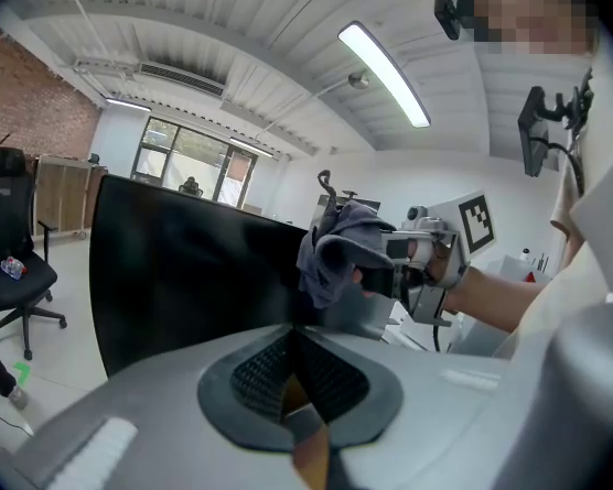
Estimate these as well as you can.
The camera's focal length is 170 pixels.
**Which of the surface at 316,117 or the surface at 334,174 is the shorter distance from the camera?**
Closer: the surface at 316,117

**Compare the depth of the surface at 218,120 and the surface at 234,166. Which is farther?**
The surface at 234,166 is farther.

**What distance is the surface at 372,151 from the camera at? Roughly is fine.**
Maybe 2.6 m.

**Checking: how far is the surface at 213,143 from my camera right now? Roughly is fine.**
Its depth is about 4.0 m.

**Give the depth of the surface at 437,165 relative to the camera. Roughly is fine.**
Roughly 1.8 m from the viewpoint.

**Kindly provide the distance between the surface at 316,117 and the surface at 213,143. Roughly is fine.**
The distance is about 3.4 m.

